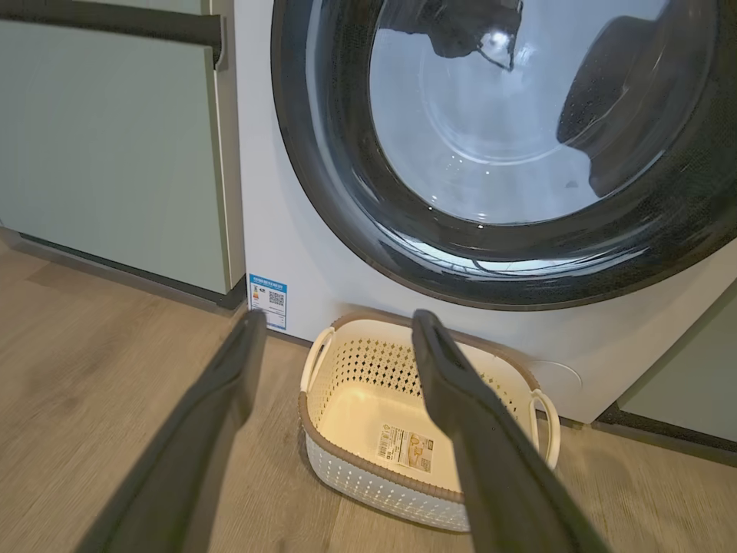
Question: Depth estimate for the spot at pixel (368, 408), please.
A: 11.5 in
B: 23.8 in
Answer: B

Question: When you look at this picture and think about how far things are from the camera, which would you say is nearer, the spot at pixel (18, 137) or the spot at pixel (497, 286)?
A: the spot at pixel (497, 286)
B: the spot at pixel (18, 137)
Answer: A

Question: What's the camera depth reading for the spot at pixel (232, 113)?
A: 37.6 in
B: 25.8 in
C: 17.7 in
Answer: C

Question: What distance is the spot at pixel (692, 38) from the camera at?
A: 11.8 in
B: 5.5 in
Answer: A

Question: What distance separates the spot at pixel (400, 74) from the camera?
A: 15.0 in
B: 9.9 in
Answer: A

